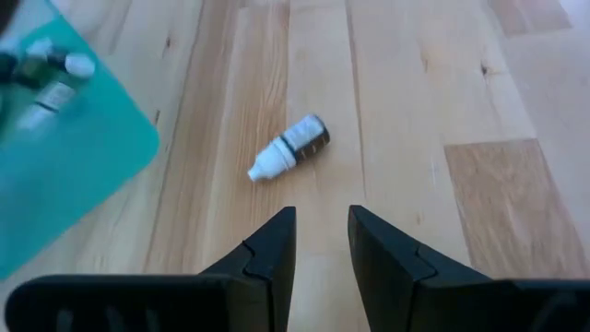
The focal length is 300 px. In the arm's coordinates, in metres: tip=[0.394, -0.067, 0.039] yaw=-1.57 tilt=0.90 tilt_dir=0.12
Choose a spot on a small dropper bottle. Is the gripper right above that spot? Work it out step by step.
Small dropper bottle: pixel (304, 139)
Going straight down, the gripper lands at: (332, 252)
Offset right in the picture ≈ -0.010 m
Offset up in the picture ≈ 0.055 m
Picture right, in the arm's axes = (cos(yaw), sin(yaw)) = (cos(-1.57), sin(-1.57)) = (0.001, -1.000)
Picture up, in the arm's axes = (-sin(yaw), cos(yaw)) = (1.000, 0.001)
Move = offset right * picture right + offset up * picture up = -0.010 * (0.001, -1.000) + 0.055 * (1.000, 0.001) = (0.055, 0.010) m
Target = tip + move = (0.394, -0.067) + (0.055, 0.010) = (0.449, -0.057) m
Length of the move = sqrt(0.055^2 + 0.010^2) = 0.056 m
Lined up (within 0.02 m)? 0.056 >= 0.02, so no
